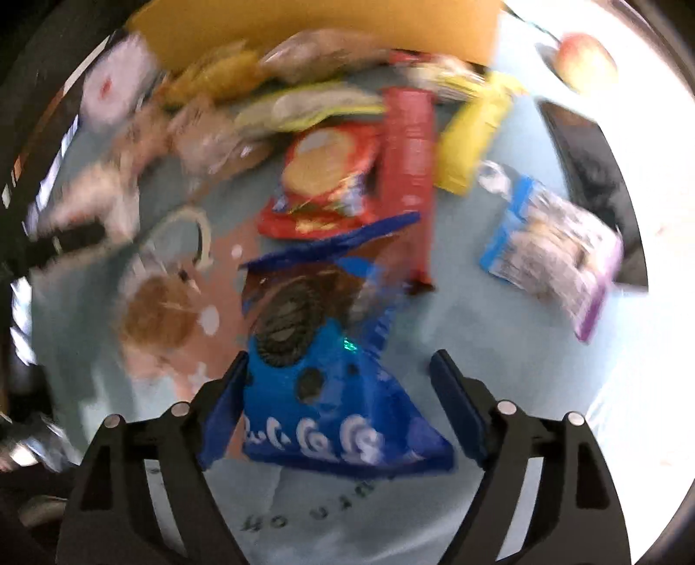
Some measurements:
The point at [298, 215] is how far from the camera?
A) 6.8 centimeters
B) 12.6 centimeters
B
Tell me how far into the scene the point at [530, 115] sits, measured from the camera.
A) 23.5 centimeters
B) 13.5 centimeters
B
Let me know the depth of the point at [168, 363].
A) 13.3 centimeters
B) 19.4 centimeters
A
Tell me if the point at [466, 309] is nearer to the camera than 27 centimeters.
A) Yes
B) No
A
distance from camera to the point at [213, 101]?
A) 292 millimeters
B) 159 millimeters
B
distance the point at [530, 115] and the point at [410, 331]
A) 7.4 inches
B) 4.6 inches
A
